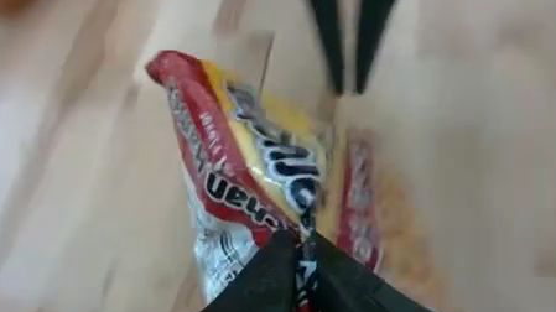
Is the spot at (437,297) or is the spot at (263,0) the farther one from the camera?
Answer:
The farther one is the spot at (263,0).
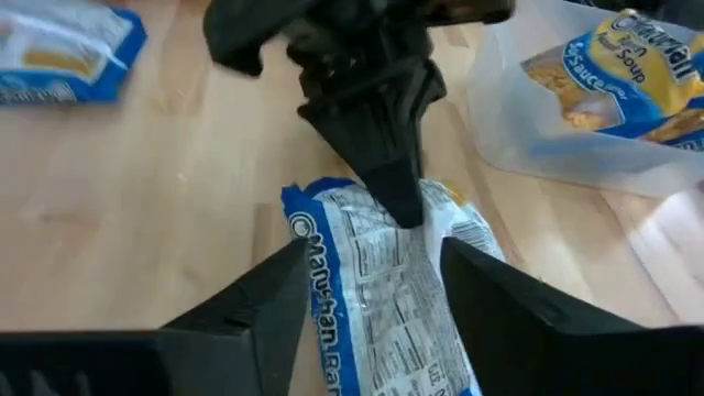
Is the spot at (587,213) or is the spot at (246,371) the farther one from the camera?
Answer:
The farther one is the spot at (587,213).
